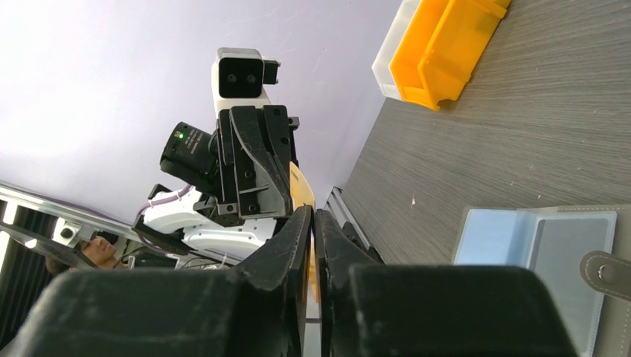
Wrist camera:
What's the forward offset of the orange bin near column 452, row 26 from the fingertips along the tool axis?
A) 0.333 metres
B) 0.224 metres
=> A
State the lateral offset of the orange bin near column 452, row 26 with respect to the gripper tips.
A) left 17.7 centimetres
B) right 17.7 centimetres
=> B
